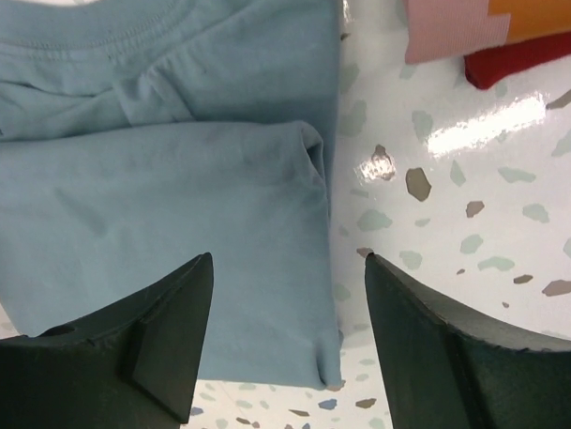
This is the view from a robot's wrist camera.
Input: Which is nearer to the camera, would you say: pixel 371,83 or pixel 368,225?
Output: Pixel 371,83 is nearer the lens.
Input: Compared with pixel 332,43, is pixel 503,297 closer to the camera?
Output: no
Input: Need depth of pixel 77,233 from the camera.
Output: 23.8 centimetres or so.
